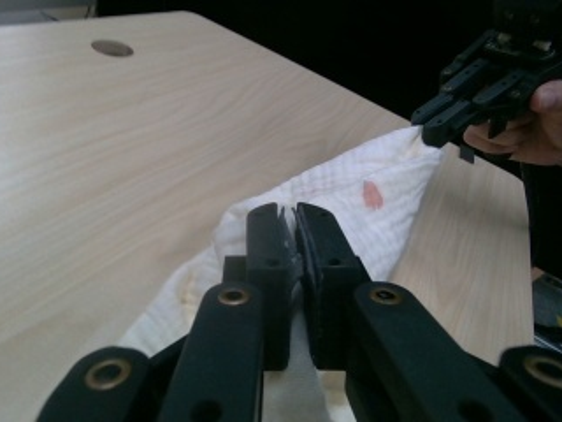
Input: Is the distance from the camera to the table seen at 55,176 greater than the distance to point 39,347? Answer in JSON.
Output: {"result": true}
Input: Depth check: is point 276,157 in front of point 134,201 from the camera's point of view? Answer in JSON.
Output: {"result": false}
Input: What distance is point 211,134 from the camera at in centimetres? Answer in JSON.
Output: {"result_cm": 38}
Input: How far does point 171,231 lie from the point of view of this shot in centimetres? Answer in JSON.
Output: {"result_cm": 27}
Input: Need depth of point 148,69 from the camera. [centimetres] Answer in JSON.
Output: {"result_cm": 44}
